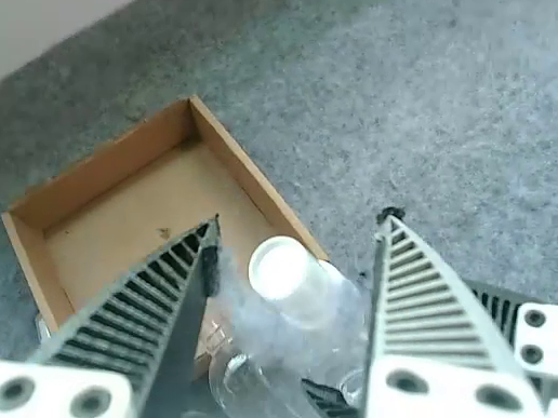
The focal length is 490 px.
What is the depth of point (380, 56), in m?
0.396
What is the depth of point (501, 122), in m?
0.350
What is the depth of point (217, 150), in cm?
35.6
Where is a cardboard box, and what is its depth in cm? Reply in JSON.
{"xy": [178, 170], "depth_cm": 36.8}
